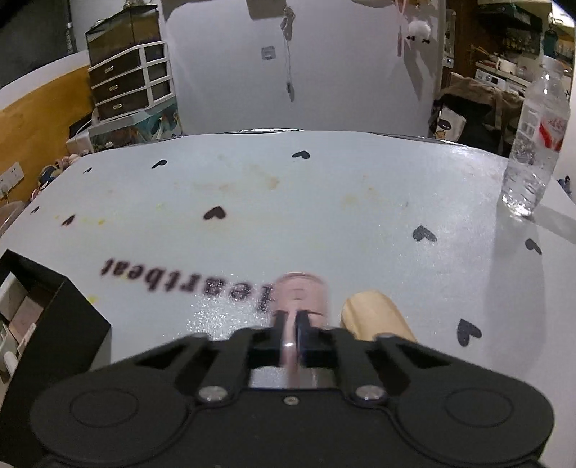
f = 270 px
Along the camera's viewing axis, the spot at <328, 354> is 8.9cm out.
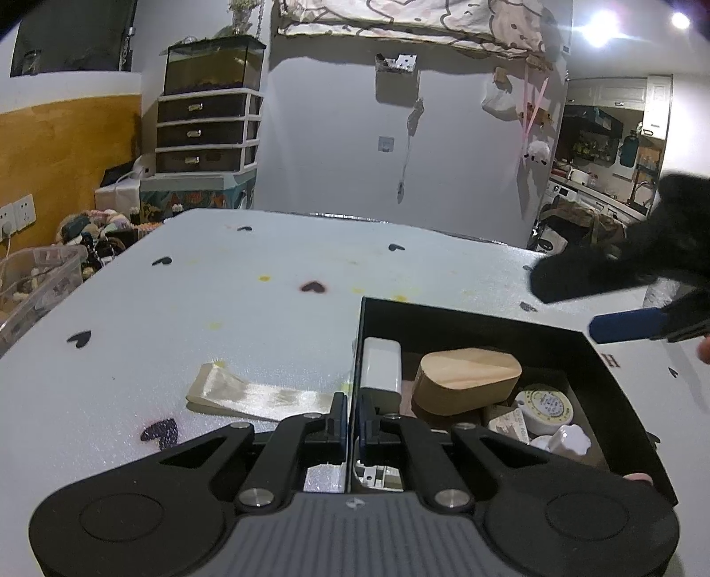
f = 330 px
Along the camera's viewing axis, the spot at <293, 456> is 7.5cm out.
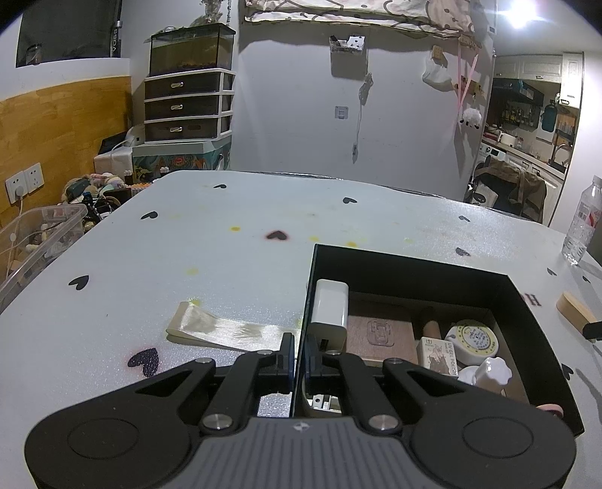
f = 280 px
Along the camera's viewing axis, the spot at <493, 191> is 102.1cm out.
